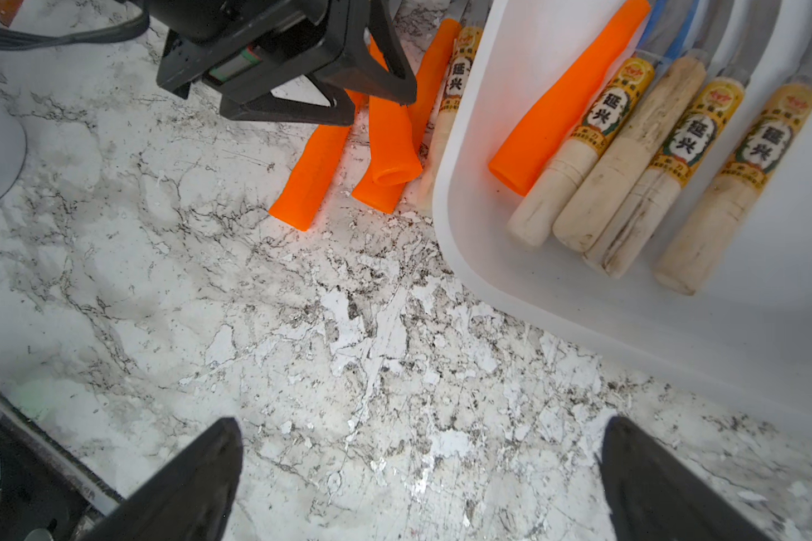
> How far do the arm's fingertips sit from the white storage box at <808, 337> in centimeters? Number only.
24.0
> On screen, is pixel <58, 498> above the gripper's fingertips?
no
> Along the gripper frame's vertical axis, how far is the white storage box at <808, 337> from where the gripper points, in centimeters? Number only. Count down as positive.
5.3
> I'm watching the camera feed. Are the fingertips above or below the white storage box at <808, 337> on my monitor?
below
